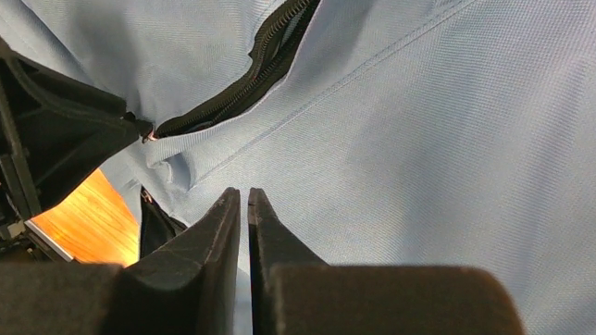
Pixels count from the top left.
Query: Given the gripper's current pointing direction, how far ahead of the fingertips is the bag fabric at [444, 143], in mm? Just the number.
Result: 28
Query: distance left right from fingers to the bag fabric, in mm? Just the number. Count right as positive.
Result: 84
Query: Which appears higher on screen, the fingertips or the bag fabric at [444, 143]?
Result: the bag fabric at [444, 143]
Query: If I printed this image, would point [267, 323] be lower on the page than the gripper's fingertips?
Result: yes
